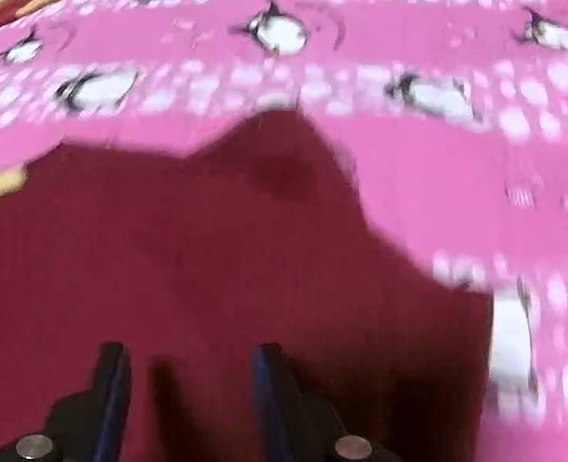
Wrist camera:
Q1. How far does the camera sit from the surface at x=196, y=345?
Options: 14.9 centimeters | 8.0 centimeters
A1. 14.9 centimeters

Q2. How far does the camera sit from the surface at x=555, y=384?
Options: 16.3 centimeters | 24.9 centimeters
A2. 16.3 centimeters

Q3. How far does the camera sit from the surface at x=408, y=369?
Options: 14.6 centimeters | 20.7 centimeters
A3. 14.6 centimeters

Q4. How far does the camera sit from the surface at x=119, y=83?
Options: 15.7 centimeters | 25.9 centimeters
A4. 25.9 centimeters

Q5. How far does the camera sit from the surface at x=381, y=120?
Options: 22.0 centimeters | 38.9 centimeters | 122.5 centimeters | 69.1 centimeters
A5. 22.0 centimeters

Q6. How far does the camera sit from the surface at x=181, y=294?
Options: 32.3 centimeters | 65.2 centimeters | 131.5 centimeters | 16.0 centimeters
A6. 16.0 centimeters

